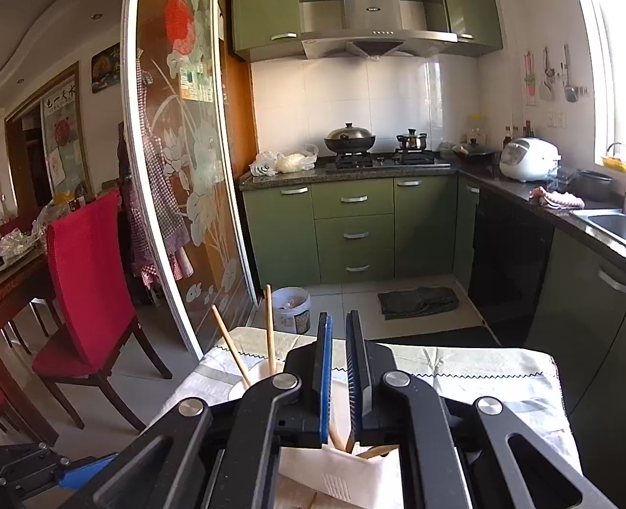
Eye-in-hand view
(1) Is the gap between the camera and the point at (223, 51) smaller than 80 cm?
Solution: Nope.
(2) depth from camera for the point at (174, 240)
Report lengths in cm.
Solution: That's 98.9 cm.
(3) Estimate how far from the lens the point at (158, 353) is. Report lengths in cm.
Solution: Close to 157.0 cm.
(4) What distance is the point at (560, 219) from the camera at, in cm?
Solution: That's 70.9 cm.
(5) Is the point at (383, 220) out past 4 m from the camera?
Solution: Nope.
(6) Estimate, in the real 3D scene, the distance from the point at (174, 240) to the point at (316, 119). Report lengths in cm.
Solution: I'd say 145.1 cm.
